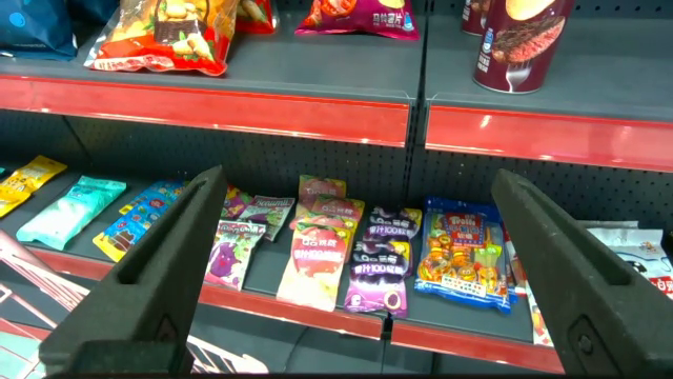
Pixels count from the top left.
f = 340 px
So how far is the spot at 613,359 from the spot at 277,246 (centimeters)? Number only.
66.0
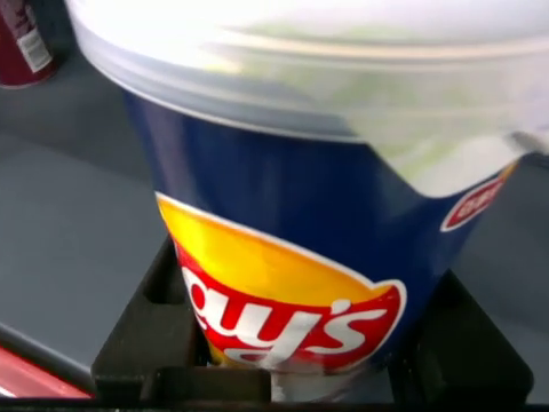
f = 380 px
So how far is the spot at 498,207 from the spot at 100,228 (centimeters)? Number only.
31.3
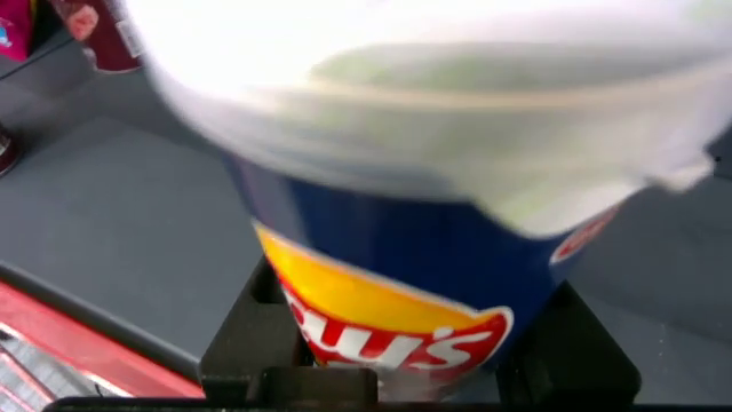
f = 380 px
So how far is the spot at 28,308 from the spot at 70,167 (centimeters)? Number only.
11.6
